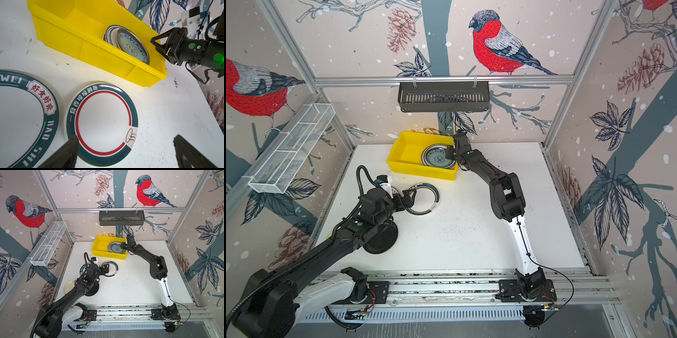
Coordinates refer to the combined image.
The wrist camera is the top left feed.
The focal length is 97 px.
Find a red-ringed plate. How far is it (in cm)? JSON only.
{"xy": [104, 119], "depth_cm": 24.3}
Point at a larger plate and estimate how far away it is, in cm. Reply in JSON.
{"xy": [10, 119], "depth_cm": 16.5}
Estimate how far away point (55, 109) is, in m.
0.19
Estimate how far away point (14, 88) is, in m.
0.18
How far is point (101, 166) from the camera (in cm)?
18.8
